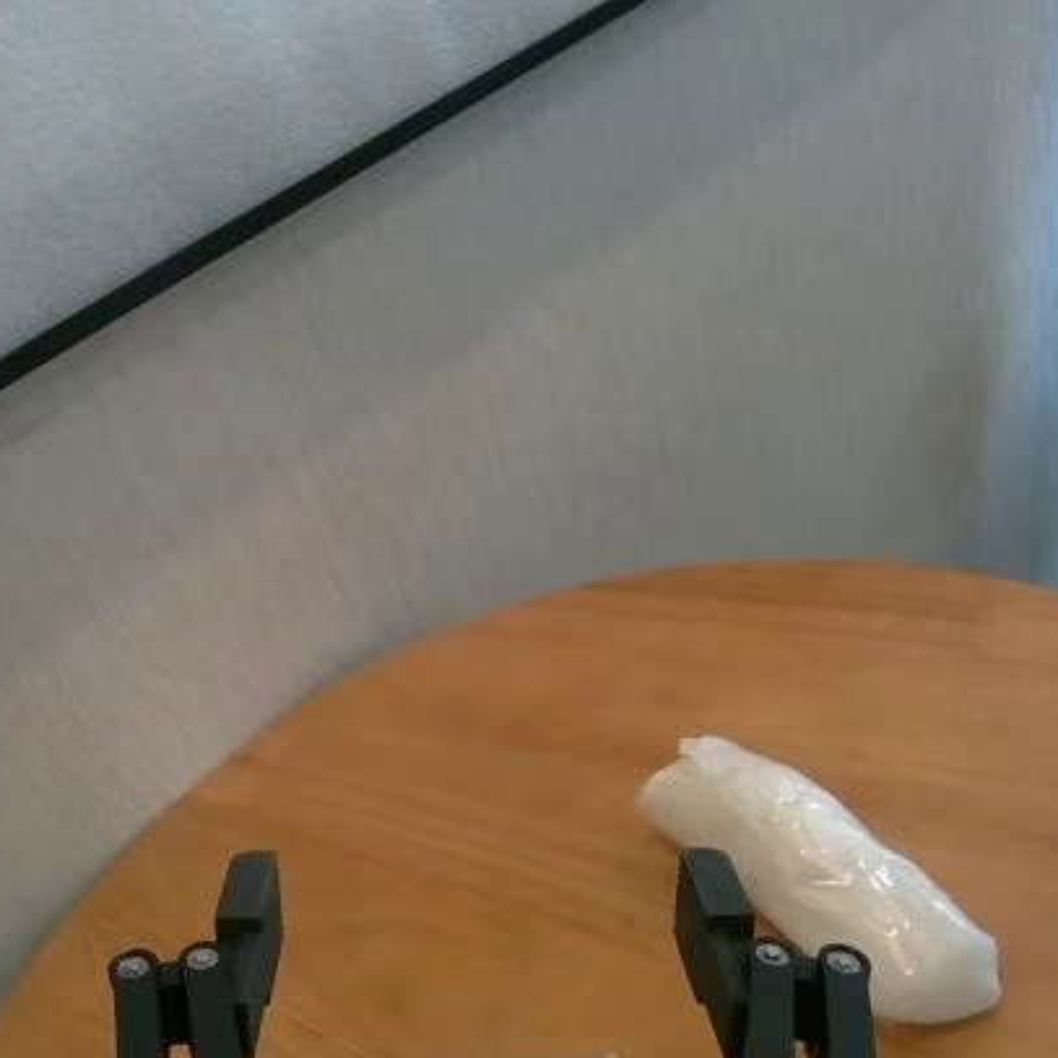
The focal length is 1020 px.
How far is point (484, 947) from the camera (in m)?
0.411
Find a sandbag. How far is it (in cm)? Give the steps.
Location: (817, 882)
Endpoints: (677, 756), (983, 1013)
Span in pixels = sqrt((983 - 677)**2 + (1013 - 756)**2) = 400 px
Physical span ~ 13.2 cm
Depth = focal length * physical span / span in pixels = 1020 * 13.2 / 400 = 33.7 cm
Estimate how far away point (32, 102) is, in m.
0.414
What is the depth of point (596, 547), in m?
0.718
